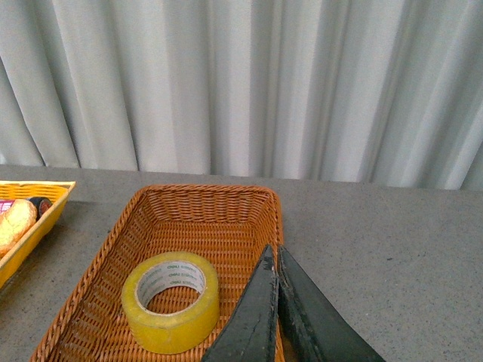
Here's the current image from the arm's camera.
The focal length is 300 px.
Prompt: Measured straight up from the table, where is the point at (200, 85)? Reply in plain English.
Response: Relative to the table, the height of the point at (200, 85) is 8.1 inches.

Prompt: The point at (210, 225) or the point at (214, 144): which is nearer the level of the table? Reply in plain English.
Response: The one that's lower is the point at (210, 225).

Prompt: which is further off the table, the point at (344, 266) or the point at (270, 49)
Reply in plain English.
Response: The one that's higher is the point at (270, 49).

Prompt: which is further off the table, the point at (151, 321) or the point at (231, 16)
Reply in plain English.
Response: The one that's higher is the point at (231, 16).

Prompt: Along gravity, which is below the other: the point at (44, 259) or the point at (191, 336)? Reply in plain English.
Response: Of the point at (44, 259) and the point at (191, 336), the point at (44, 259) is lower.

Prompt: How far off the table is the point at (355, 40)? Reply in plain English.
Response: Relative to the table, the height of the point at (355, 40) is 11.5 inches.

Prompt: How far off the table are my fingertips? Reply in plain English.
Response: The fingertips are 10.8 inches off the table.

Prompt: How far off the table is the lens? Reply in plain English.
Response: The lens's height over the table is 13.5 inches.

